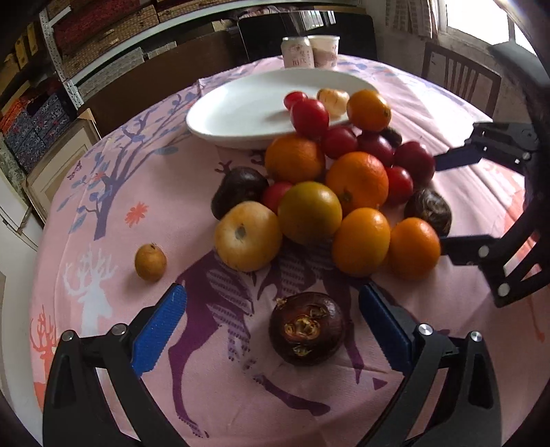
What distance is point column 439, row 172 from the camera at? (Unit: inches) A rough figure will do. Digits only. 6
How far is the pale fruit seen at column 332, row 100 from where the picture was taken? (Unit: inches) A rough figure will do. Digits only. 8
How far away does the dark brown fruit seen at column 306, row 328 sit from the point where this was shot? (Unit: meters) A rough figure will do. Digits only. 0.09
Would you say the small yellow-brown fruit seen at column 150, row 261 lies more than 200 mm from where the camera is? nope
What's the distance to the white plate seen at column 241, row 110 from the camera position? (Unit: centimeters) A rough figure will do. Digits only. 27
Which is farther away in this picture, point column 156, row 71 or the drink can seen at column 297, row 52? point column 156, row 71
